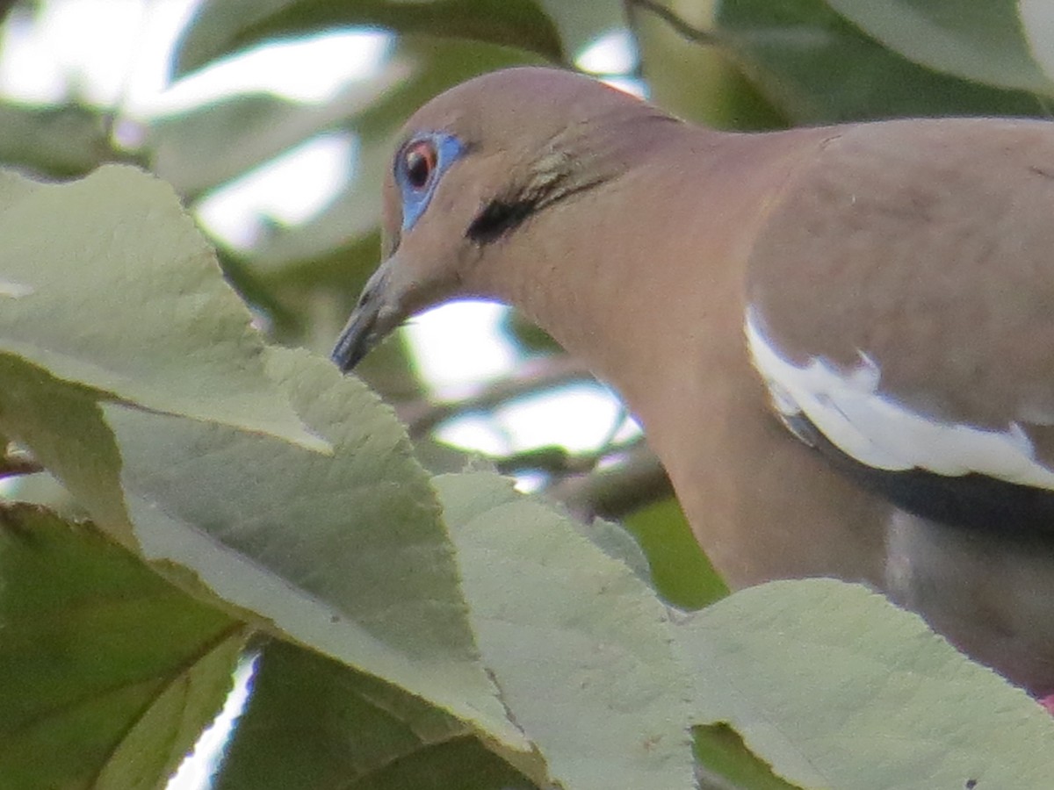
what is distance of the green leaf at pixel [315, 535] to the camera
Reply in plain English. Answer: The range from the camera to the green leaf at pixel [315, 535] is 45.4cm.
